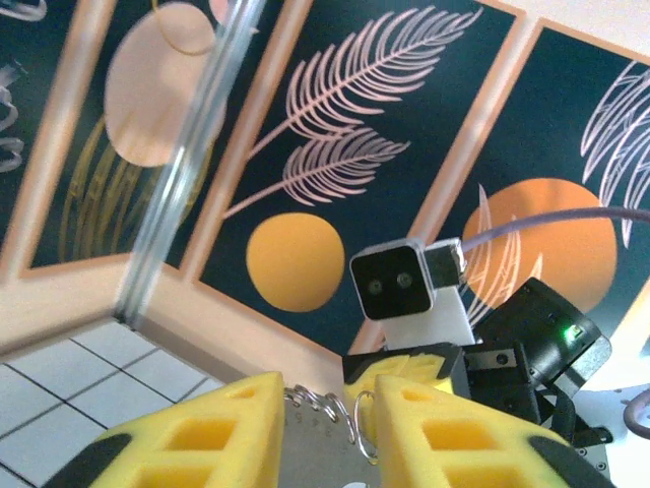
(1) From the fingertips, how far forward (along the gripper axis) is the numbered metal plate at (341, 463)?
A) 0.045 m B) 0.107 m C) 0.069 m D) 0.029 m
Solution: D
(2) camera image wise should i go up or down to be aiming at the numbered metal plate at (341, 463)
A) up B) down
Solution: B
(3) The numbered metal plate at (341, 463), left or right of the fingertips, and how much?
Solution: Right by 0.005 m
